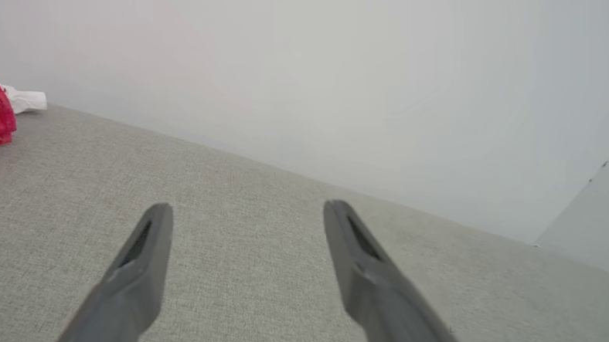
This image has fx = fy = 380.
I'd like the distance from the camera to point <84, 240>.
10.0 inches
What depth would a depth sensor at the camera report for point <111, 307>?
2.7 inches
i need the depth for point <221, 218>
13.0 inches
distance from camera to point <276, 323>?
10.3 inches
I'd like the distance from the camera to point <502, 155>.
28.1 inches
